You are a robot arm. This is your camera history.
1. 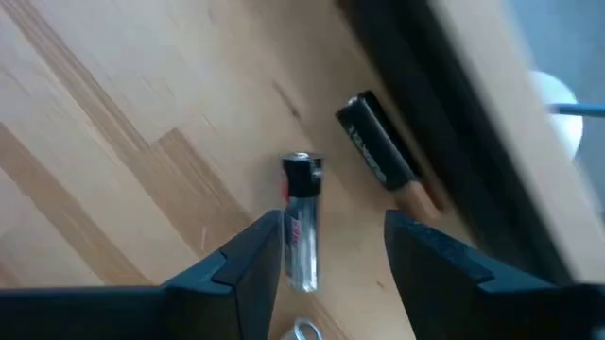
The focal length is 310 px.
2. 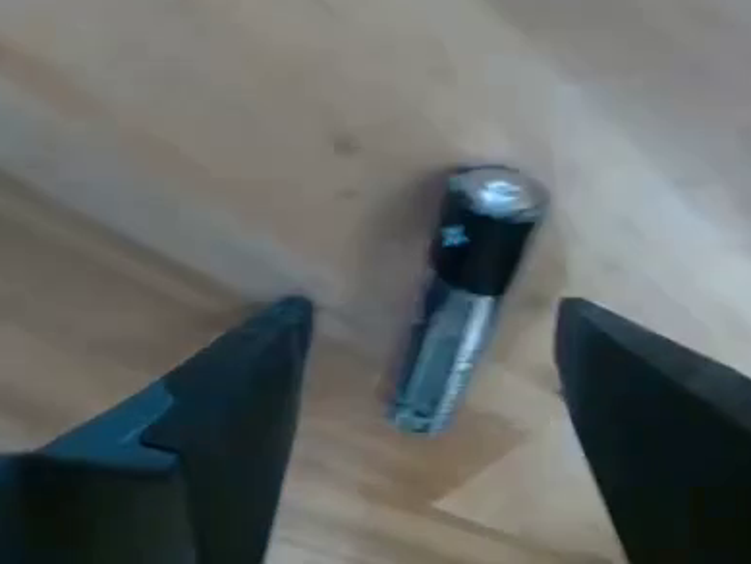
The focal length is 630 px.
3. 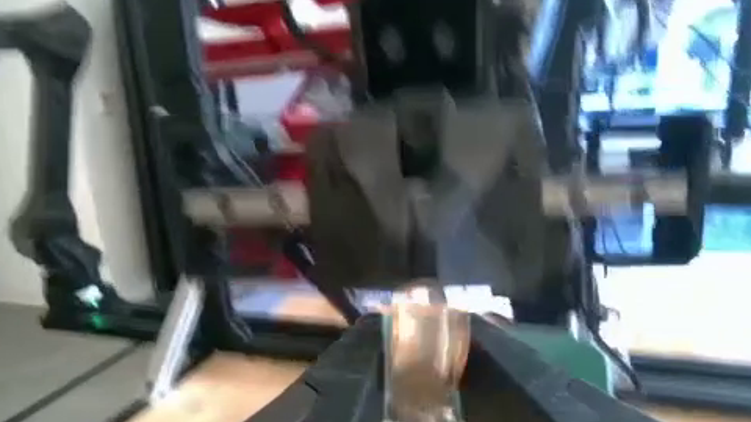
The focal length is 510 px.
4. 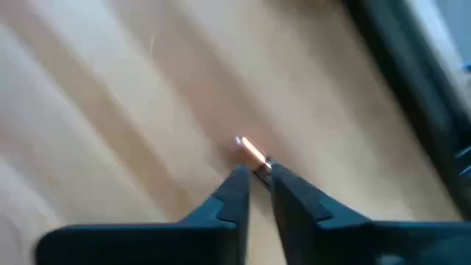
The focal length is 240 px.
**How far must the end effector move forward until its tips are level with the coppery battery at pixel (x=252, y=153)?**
2.2 centimetres

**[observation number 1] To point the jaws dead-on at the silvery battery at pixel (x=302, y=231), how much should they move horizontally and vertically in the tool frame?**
left by 1.2 centimetres, down by 0.6 centimetres

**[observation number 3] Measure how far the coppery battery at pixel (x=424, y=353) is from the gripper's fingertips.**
1.6 centimetres

